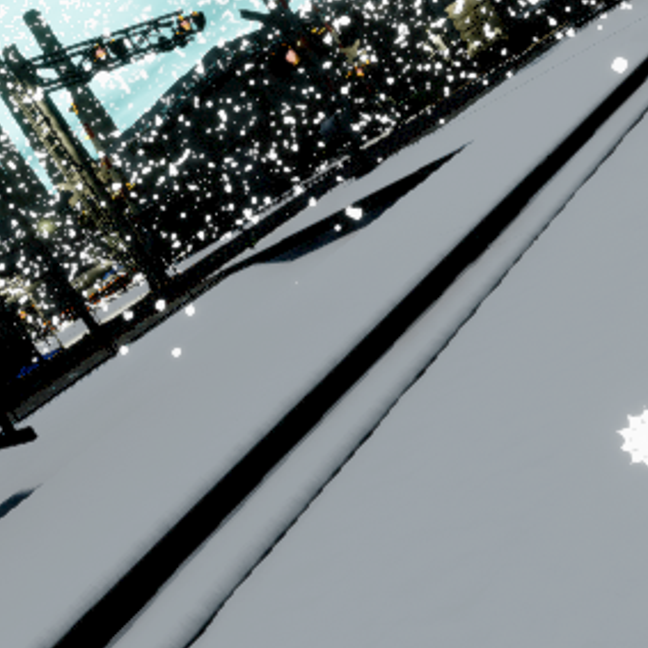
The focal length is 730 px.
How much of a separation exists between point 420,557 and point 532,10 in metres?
41.8

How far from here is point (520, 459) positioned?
2693 millimetres

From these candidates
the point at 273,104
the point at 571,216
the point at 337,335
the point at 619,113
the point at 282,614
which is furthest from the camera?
the point at 273,104

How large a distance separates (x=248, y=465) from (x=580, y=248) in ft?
7.50

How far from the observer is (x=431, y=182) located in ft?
29.4

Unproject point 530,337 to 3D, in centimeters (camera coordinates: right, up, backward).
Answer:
(100, -4, -360)

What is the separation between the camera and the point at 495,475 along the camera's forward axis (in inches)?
106

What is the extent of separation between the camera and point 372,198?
1234 cm

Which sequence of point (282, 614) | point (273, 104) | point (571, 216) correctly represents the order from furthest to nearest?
point (273, 104), point (571, 216), point (282, 614)

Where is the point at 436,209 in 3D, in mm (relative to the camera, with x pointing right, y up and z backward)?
(1062, 1120, -6852)

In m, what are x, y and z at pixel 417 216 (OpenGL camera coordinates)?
(0.93, 1.10, -7.17)

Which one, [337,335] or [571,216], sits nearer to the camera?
[337,335]

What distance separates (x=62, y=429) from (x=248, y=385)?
744 centimetres

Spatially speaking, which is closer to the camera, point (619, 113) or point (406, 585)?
point (406, 585)

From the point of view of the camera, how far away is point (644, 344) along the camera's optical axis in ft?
9.55

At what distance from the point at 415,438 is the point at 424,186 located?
6054 mm

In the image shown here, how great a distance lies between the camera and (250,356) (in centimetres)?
568

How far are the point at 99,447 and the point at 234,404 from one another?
1.75 m

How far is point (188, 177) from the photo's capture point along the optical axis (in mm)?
55555

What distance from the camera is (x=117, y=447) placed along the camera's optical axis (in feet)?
18.0

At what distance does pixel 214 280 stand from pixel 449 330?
38.9 feet

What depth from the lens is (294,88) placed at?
46.5 meters
